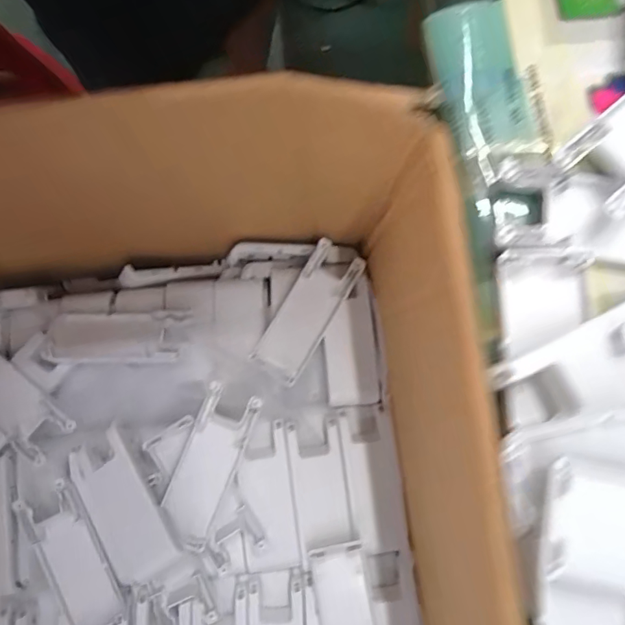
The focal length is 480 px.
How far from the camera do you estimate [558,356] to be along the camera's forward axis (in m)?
0.192

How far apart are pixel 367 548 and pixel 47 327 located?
11.13 inches

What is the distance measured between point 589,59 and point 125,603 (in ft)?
1.413

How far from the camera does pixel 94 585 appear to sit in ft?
1.071

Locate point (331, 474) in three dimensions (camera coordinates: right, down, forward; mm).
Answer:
(14, 115, 342)

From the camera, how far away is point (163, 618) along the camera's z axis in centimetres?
32.6

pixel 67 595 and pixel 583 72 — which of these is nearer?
pixel 583 72

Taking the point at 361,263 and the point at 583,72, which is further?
the point at 361,263

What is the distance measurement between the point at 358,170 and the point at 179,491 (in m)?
0.239

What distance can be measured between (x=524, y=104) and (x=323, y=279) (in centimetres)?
17.6

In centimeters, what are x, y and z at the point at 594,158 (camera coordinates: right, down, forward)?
(12.9, -7.0, 21.7)

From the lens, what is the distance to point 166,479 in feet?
1.072

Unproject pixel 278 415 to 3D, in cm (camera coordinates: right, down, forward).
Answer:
(-2.5, 7.6, 35.1)

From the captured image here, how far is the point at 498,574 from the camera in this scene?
0.168 meters

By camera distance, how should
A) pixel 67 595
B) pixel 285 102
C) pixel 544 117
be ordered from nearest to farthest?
pixel 285 102
pixel 544 117
pixel 67 595

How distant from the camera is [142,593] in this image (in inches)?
13.09

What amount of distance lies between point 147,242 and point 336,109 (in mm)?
227

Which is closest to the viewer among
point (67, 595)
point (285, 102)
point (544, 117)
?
point (285, 102)

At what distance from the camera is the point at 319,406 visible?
36.0 cm

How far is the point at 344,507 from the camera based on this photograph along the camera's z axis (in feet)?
1.115

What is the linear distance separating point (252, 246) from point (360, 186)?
0.121 metres

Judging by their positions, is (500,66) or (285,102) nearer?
(285,102)

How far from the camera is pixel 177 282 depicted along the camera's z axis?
38.1cm
